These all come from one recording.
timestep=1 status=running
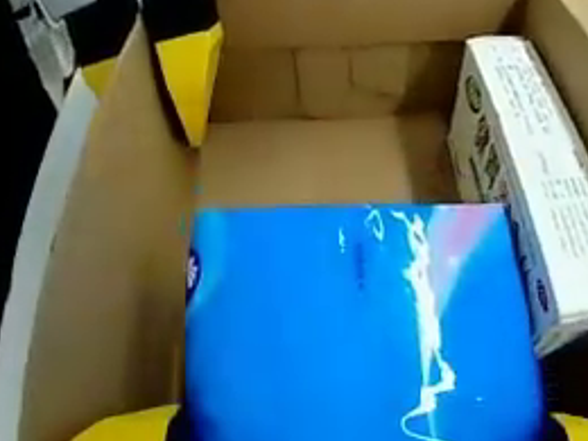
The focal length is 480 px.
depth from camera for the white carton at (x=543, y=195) The camera is 124 mm from the white carton at (x=543, y=195).
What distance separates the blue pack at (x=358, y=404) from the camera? 105 mm from the camera.
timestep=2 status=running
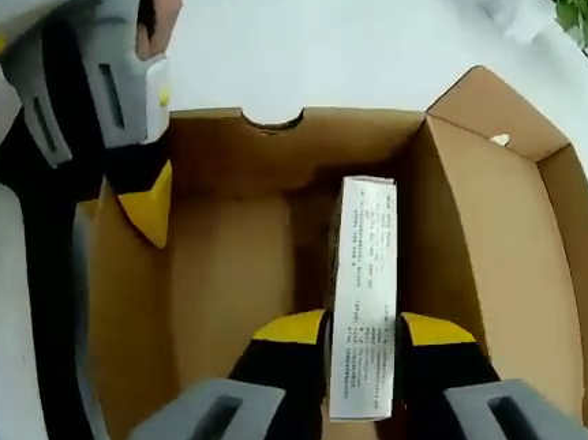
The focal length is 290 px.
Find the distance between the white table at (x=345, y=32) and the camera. About 284 mm from the camera.
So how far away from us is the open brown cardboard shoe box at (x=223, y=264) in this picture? Looks like 183 mm.
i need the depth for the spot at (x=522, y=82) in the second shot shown 298 mm, roughly.
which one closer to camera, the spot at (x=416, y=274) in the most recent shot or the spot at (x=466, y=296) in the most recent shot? The spot at (x=466, y=296) in the most recent shot is nearer the lens.
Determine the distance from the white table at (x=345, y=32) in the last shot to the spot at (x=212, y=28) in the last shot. That's roughly 160 mm.
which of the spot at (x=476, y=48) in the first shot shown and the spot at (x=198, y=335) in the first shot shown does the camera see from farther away the spot at (x=476, y=48) in the first shot shown
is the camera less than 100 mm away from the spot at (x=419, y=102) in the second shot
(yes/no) No
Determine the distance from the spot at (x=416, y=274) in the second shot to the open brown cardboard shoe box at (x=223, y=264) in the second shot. Just about 118 mm.
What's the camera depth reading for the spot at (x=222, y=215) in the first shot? I'd estimate 140 mm.
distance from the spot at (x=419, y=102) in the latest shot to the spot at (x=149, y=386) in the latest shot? I'd say 319 mm.
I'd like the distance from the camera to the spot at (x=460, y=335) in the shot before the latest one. The spot at (x=460, y=335) in the shot before the latest one sits about 113 mm away.
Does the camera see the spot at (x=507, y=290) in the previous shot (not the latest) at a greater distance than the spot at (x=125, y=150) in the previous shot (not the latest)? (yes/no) No
